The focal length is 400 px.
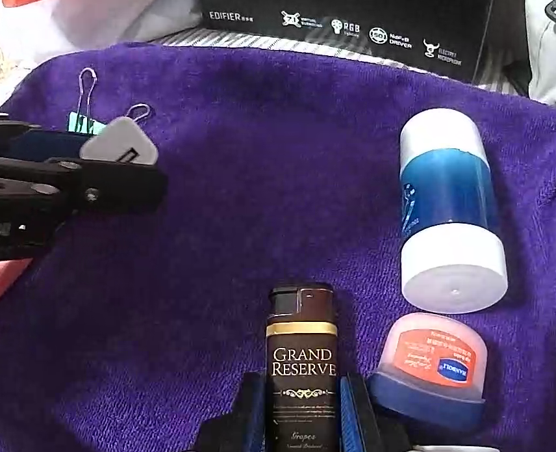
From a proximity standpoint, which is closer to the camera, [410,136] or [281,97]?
[410,136]

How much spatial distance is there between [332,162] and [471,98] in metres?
0.07

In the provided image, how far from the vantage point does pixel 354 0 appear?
0.732 feet

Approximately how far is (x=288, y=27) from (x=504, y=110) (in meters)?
0.17

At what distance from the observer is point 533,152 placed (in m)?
0.15

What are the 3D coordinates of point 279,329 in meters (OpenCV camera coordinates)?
(0.000, 0.033, 0.124)

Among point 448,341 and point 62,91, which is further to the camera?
point 62,91

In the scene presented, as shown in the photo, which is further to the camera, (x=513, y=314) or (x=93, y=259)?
(x=93, y=259)

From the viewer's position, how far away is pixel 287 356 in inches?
4.67

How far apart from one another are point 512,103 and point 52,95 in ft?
0.90

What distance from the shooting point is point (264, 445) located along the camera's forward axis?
0.11m

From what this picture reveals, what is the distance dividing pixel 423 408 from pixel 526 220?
9.8cm

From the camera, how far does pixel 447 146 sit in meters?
0.13

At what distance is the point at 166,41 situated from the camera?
0.30 m

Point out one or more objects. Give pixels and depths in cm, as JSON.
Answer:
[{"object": "charger", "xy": [119, 144], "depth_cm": 15.6}, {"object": "orange-lidded jar", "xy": [431, 369], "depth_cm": 10.1}]

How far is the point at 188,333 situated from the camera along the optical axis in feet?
0.46

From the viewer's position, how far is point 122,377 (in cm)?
13.1

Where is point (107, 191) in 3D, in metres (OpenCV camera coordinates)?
(-0.062, -0.014, 0.137)
